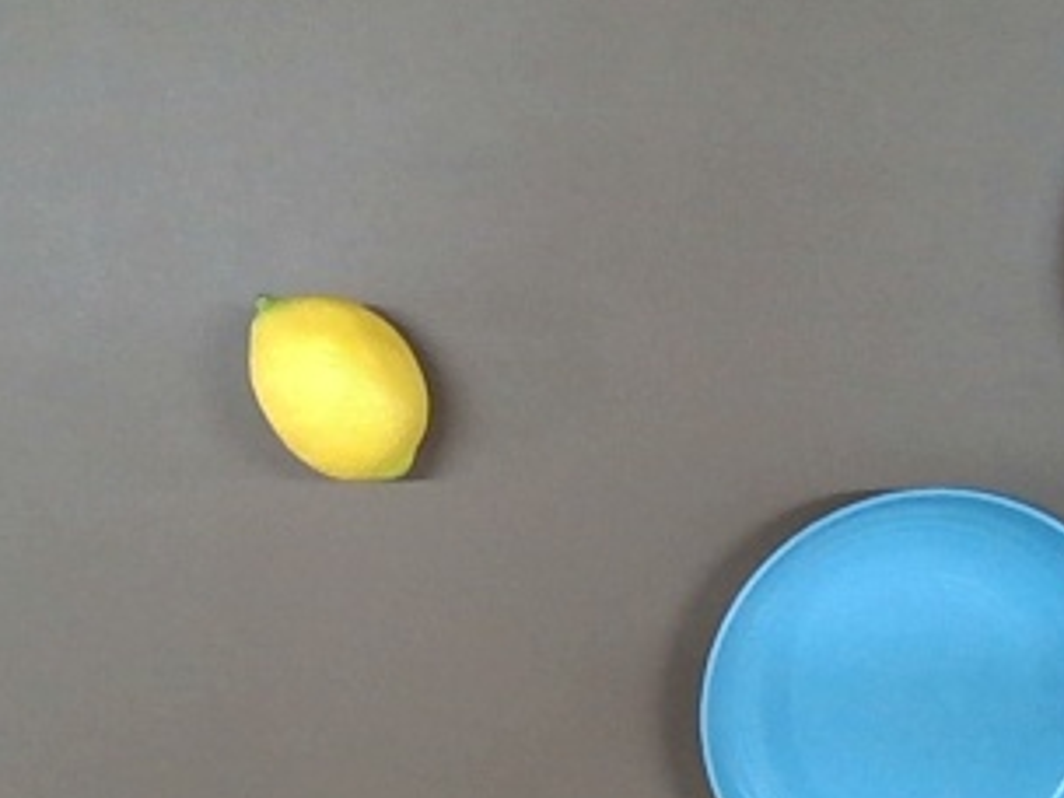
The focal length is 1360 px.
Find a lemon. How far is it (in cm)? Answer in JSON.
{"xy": [337, 376], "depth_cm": 51.6}
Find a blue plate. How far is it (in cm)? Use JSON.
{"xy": [929, 705], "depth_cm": 60.3}
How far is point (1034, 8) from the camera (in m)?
0.571
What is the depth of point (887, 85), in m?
0.577
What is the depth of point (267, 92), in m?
0.587
